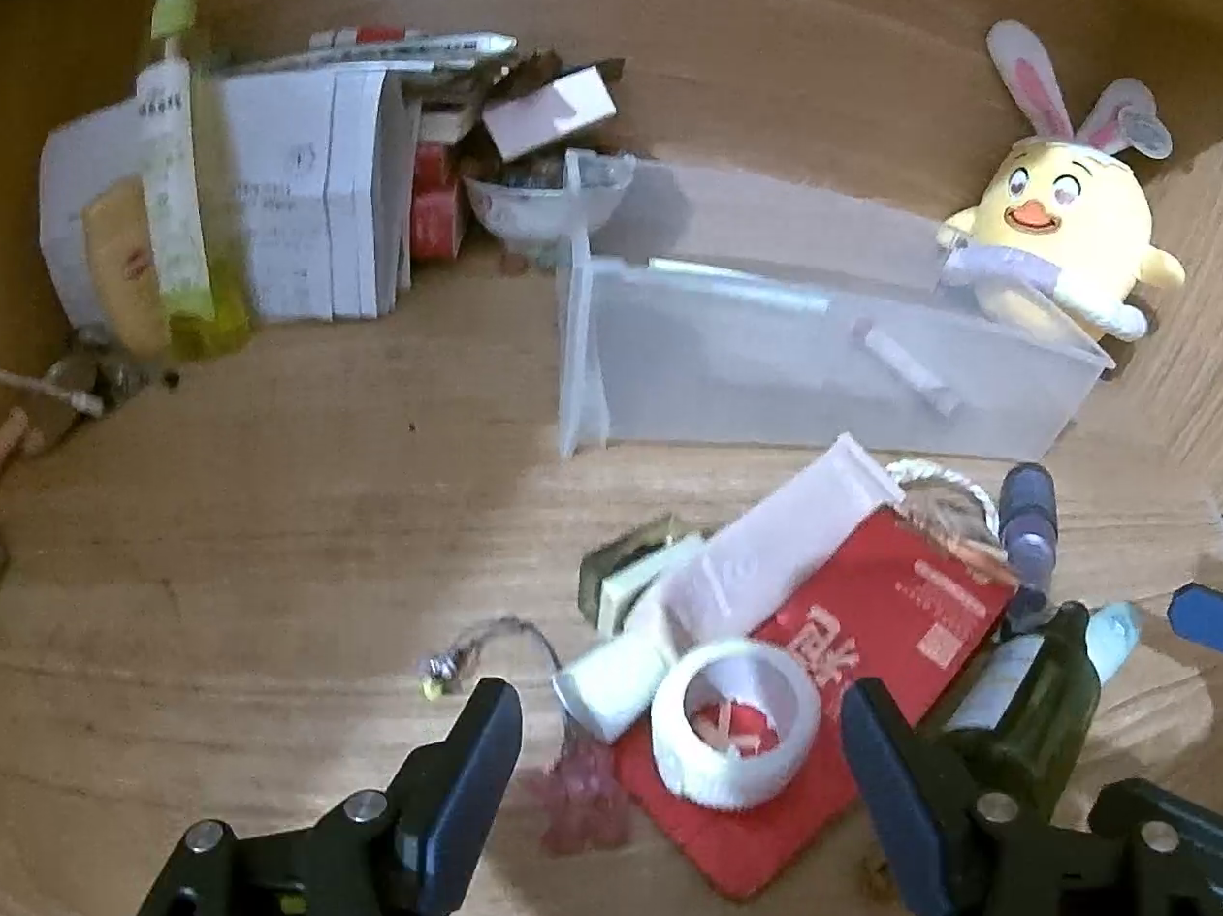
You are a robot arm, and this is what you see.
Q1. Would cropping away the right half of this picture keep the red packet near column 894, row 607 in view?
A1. no

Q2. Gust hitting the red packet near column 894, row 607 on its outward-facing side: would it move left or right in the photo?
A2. left

